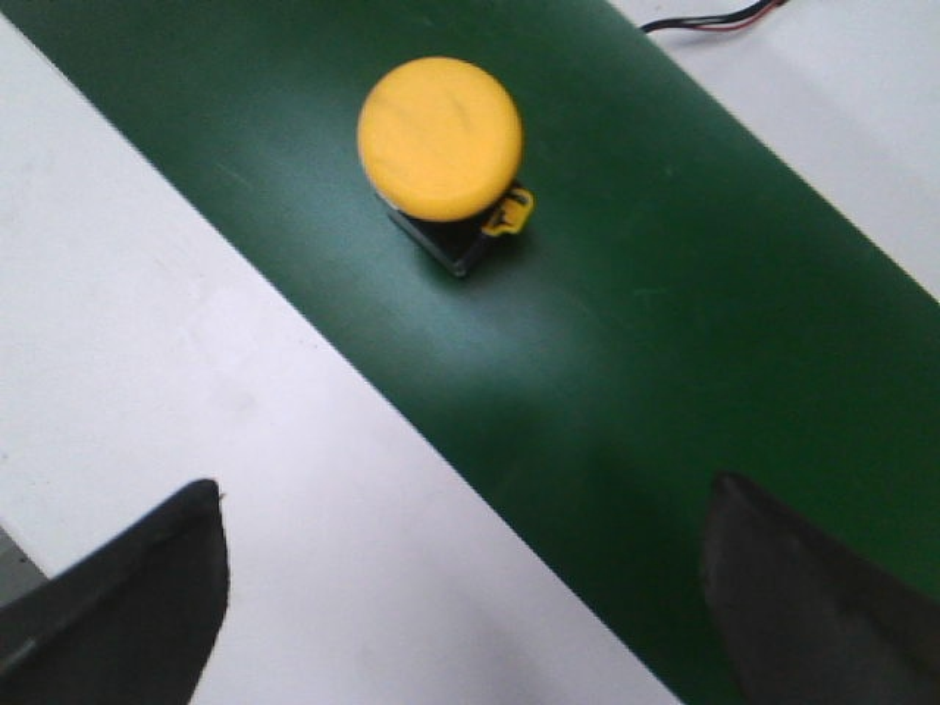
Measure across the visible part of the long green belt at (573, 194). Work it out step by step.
True size ≈ 14.4 cm
Edges: (379, 386), (689, 81)
Size in the image = √((689 − 379)² + (386 − 81)²) = 435 px
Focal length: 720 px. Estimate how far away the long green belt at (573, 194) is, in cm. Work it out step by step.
Depth = focal length × true size / size in the image = 720 × 14.4 / 435 = 23.8 cm
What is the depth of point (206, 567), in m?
0.106
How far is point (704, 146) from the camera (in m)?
0.239
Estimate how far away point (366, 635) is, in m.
0.289
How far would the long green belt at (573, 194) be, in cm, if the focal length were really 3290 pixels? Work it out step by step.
Depth = focal length × true size / size in the image = 3290 × 14.4 / 435 = 108.9 cm
